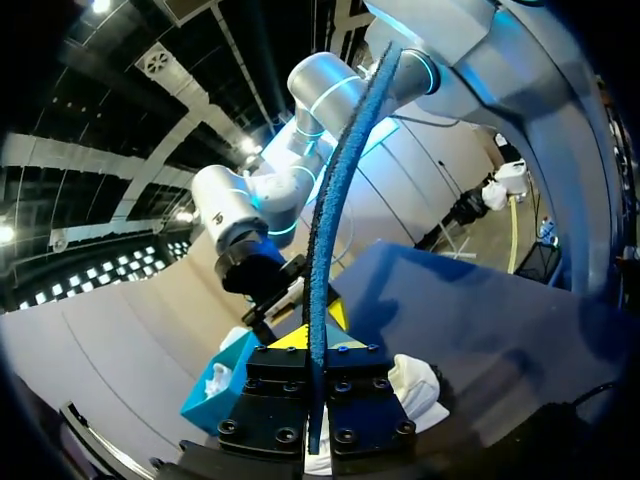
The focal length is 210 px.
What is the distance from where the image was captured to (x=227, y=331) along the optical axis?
8.156 feet

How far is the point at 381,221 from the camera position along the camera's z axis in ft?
7.12

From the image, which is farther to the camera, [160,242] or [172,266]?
[160,242]

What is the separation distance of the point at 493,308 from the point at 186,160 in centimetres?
567.8

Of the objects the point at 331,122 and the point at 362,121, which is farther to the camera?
the point at 331,122

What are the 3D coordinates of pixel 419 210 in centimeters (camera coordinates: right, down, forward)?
(111.2, -37.9, 211.4)

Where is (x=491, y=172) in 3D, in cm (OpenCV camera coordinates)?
(224.4, -94.0, 193.0)

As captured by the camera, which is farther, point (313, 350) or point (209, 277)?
point (209, 277)

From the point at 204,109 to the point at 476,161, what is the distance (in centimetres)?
489.9

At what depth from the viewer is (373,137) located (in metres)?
1.44

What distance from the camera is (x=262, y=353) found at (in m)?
0.08

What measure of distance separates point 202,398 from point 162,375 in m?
1.20

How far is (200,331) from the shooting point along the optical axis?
2.13 m

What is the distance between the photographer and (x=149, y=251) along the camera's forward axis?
15.847 feet

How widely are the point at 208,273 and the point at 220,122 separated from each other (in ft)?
11.63

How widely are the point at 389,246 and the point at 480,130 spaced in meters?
2.34

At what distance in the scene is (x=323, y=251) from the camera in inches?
3.04

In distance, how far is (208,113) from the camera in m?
3.46

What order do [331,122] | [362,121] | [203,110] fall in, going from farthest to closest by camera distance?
1. [203,110]
2. [331,122]
3. [362,121]

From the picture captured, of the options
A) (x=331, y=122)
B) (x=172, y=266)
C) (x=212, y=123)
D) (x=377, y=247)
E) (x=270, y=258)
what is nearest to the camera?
(x=270, y=258)

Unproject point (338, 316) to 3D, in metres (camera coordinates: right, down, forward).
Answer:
(0.024, 0.085, 0.241)

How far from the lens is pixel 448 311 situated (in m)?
0.35

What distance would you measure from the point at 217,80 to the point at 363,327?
4.66 m
